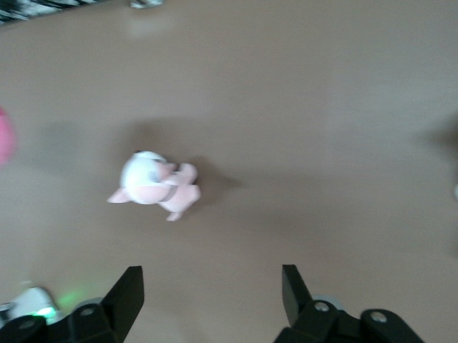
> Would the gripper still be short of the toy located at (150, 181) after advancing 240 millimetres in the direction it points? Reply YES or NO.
YES
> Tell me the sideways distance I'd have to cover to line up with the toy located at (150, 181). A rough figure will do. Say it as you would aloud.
left: one hundred forty-six millimetres
